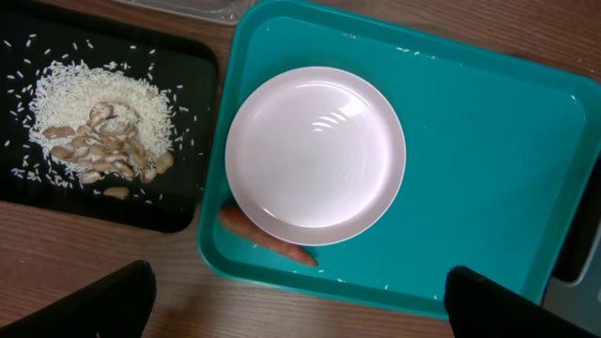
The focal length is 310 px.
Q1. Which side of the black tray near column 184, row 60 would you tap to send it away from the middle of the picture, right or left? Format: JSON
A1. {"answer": "right"}

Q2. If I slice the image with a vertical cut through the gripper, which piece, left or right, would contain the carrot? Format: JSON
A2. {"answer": "left"}

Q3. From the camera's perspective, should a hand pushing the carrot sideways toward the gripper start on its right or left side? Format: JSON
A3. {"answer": "left"}

